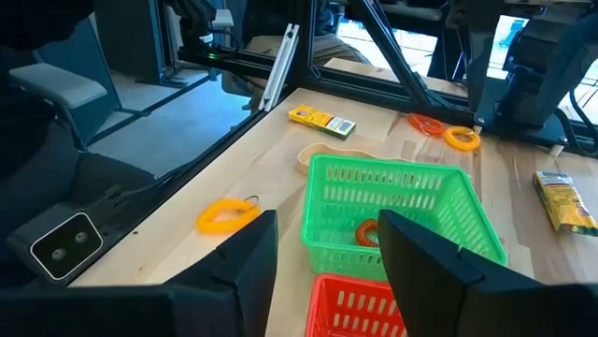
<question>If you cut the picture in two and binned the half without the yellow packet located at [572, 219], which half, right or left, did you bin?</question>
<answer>Left.</answer>
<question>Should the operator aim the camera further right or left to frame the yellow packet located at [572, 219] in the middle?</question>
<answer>Right.</answer>
